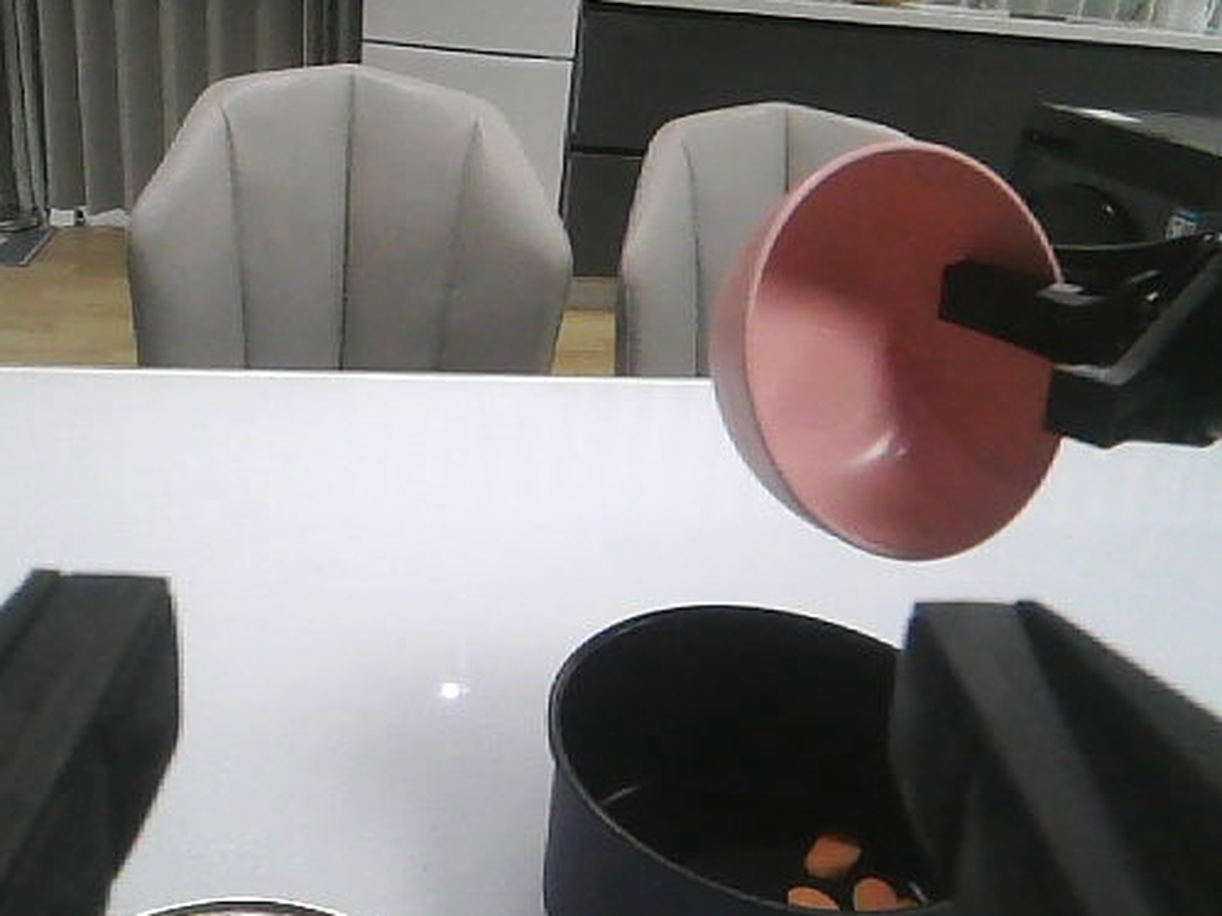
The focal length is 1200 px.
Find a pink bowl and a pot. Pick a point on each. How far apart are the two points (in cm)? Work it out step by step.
Pink bowl: at (882, 417), depth: about 43.2 cm
Pot: at (716, 733), depth: about 52.0 cm
Gap in the image plane: about 14.7 cm
Depth gap = 52.0 - 43.2 = 8.8 cm
Straight-line distance = sqrt(gap in the image plane^2 + depth gap^2) = sqrt(14.7^2 + 8.8^2) = 17.1 cm
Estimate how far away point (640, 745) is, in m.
0.51
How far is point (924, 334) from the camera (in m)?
0.43
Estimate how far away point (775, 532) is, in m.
0.77
